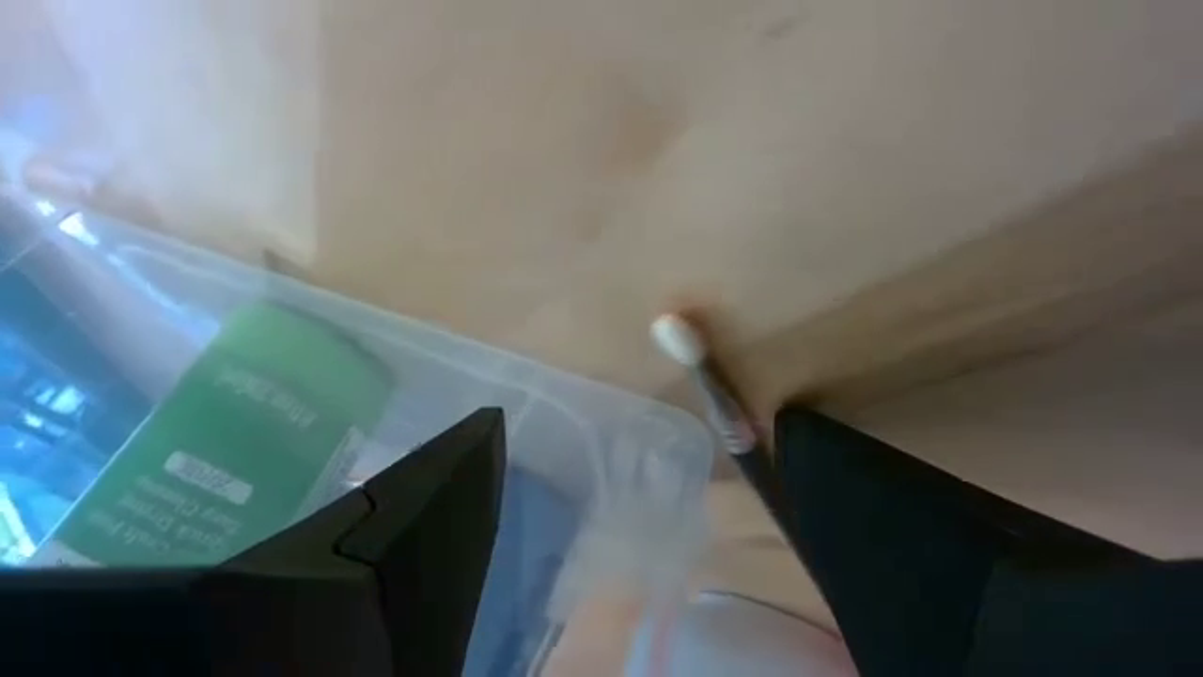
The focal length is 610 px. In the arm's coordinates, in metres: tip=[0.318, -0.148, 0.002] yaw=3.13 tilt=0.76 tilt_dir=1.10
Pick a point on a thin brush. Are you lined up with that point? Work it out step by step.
Thin brush: pixel (732, 422)
Going straight down, the gripper lands at: (679, 383)
Offset right in the image ~ 0.011 m
Offset up in the image ~ -0.004 m
Image right, in the arm's axes = (cos(yaw), sin(yaw)) = (cos(3.13), sin(3.13)) = (-1.000, 0.012)
Image up, in the arm's axes = (-sin(yaw), cos(yaw)) = (-0.012, -1.000)
Move = offset right * image right + offset up * image up = 0.011 * (-1.000, 0.012) + (-0.004) * (-0.012, -1.000) = (-0.011, 0.004) m
Goal = tip + move = (0.318, -0.148) + (-0.011, 0.004) = (0.307, -0.144) m
Length of the move = sqrt((-0.011)**2 + 0.004**2) = 0.012 m
Lined up (within 0.02 m)? 0.012 < 0.02, so yes
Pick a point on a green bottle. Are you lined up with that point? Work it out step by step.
Green bottle: pixel (224, 442)
Going straight down, the gripper lands at: (679, 383)
Offset right in the image ~ -0.092 m
Offset up in the image ~ -0.027 m
Image right, in the arm's axes = (cos(yaw), sin(yaw)) = (cos(3.13), sin(3.13)) = (-1.000, 0.012)
Image up, in the arm's axes = (-sin(yaw), cos(yaw)) = (-0.012, -1.000)
Move = offset right * image right + offset up * image up = -0.092 * (-1.000, 0.012) + (-0.027) * (-0.012, -1.000) = (0.092, 0.026) m
Goal = tip + move = (0.318, -0.148) + (0.092, 0.026) = (0.410, -0.122) m
Length of the move = sqrt(0.092**2 + 0.026**2) = 0.096 m
Lined up (within 0.02 m)? 0.096 >= 0.02, so no
